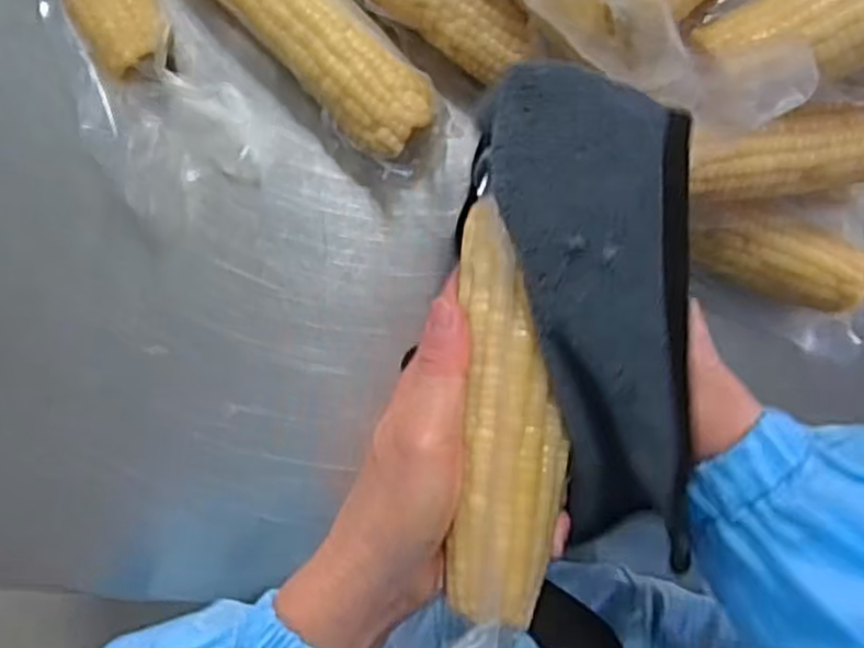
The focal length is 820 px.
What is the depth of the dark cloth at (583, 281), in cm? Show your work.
Edges: (568, 61), (574, 546)
Actual size ≈ 18.5 cm
Size in the image = √((574 − 568)² + (546 − 61)²) = 485 px
Depth = focal length × actual size / size in the image = 820 × 18.5 / 485 = 31.3 cm
